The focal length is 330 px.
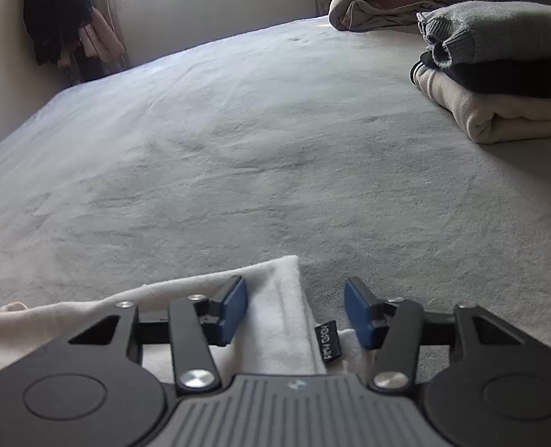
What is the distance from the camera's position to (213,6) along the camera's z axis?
1962 millimetres

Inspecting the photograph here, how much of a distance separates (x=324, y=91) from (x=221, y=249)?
11.14 inches

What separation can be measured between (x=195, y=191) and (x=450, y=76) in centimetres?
25.3

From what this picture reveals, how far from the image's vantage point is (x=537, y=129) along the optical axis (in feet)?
0.709

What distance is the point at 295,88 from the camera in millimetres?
440

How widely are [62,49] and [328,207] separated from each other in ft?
8.165

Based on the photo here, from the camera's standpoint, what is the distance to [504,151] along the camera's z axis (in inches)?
8.73

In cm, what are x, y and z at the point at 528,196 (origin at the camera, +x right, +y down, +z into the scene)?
(17.3, -1.6, 17.8)

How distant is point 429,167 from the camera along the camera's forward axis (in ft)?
0.754

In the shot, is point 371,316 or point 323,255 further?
point 323,255

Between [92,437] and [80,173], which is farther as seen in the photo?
[80,173]

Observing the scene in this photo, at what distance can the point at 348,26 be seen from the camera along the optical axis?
75.4 centimetres

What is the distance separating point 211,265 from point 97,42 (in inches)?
97.98

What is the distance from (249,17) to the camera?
2008 mm

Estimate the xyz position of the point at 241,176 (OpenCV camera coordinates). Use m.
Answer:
(-0.030, -0.042, 0.288)

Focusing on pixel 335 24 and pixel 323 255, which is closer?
pixel 323 255

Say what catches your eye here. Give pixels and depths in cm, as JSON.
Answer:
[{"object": "bed", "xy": [247, 158], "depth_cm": 30.8}]

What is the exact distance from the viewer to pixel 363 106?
0.340 m
